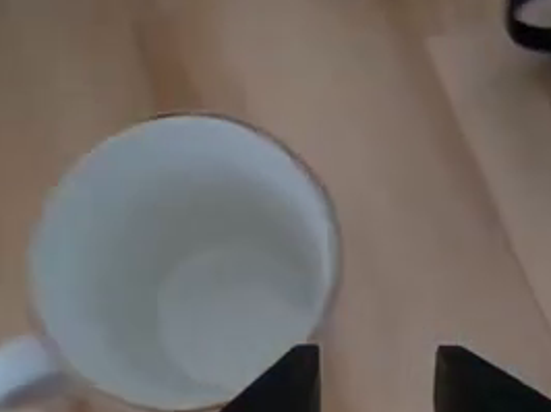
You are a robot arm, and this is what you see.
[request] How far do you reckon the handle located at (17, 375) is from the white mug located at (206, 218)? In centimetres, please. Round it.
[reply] 8 centimetres
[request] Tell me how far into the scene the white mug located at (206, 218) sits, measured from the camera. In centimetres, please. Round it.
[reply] 20 centimetres
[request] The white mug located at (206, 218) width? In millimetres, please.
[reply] 90 millimetres
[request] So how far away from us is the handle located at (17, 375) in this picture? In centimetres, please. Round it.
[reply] 20 centimetres
